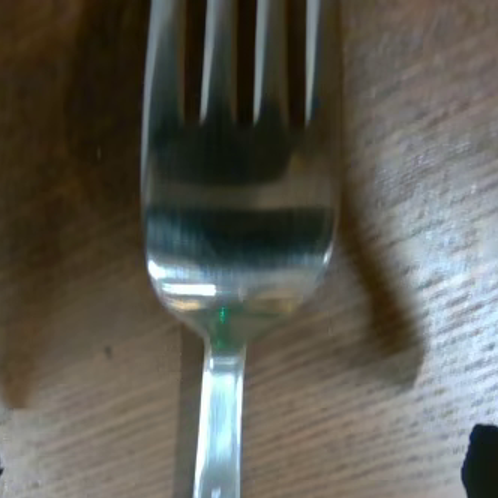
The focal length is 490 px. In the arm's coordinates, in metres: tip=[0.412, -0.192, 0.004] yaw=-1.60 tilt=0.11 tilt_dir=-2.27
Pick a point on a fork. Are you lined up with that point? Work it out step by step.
Fork: pixel (239, 179)
Spot straight below the gripper: (224, 432)
Gap right in the image ≈ 0.002 m
Gap up in the image ≈ 0.053 m
Image right, in the arm's axes = (cos(yaw), sin(yaw)) = (cos(-1.60), sin(-1.60)) = (-0.029, -1.000)
Image up, in the arm's axes = (-sin(yaw), cos(yaw)) = (1.000, -0.029)
Move = gap right · image right + gap up · image up = 0.002 · (-0.029, -1.000) + 0.053 · (1.000, -0.029) = (0.053, -0.004) m
Goal = tip + move = (0.412, -0.192) + (0.053, -0.004) = (0.465, -0.196) m
Length of the move = √(0.053² + (-0.004)²) = 0.053 m
Lined up (within 0.02 m)? 0.053 ≥ 0.02, so no
